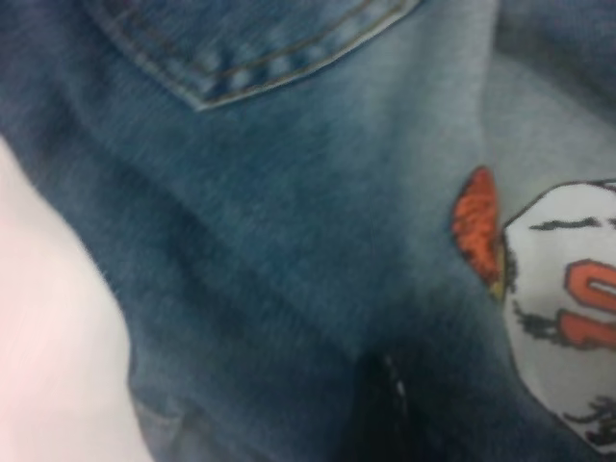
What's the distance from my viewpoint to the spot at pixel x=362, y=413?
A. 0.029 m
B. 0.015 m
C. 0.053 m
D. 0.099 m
D.
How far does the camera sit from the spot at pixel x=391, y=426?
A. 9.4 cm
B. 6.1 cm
A.
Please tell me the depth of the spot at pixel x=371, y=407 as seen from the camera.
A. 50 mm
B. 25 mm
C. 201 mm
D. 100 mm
D.
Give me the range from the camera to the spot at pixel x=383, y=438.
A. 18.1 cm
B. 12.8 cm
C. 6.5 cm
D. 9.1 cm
D.
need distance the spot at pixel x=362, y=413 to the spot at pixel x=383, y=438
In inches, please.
0.3 in
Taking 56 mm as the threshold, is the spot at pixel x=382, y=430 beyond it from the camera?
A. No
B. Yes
B.
